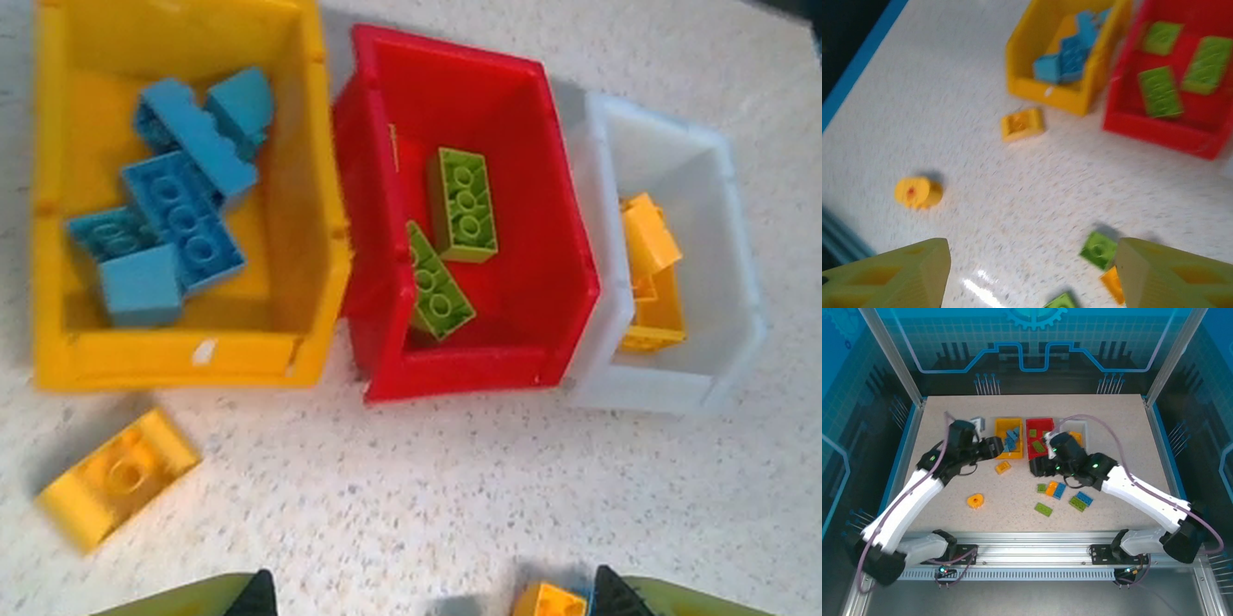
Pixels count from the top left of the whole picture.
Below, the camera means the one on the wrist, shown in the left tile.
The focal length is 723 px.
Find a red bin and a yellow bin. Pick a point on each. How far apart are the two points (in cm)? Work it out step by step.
Red bin: pixel (473, 367), depth ≈ 37.1 cm
Yellow bin: pixel (185, 358), depth ≈ 30.3 cm
Offset in the image plane ≈ 12.5 cm
Depth offset = 37.1 − 30.3 = 6.8 cm
Straight-line distance = √(offset in the image plane² + depth offset²) = √(12.5² + 6.8²) = 14.2 cm
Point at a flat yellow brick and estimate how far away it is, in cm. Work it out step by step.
Pixel: (117, 474)
Edge pixels: (94, 449), (142, 506)
Apparent span = √((142 − 94)² + (506 − 449)²) = 75 px
Physical span ≈ 3.0 cm
Depth = focal length × physical span / apparent span = 723 × 3.0 / 75 = 28.9 cm
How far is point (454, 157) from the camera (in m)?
0.43
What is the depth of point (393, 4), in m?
0.47
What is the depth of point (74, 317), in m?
0.32
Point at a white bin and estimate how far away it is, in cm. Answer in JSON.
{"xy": [648, 389], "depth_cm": 43.1}
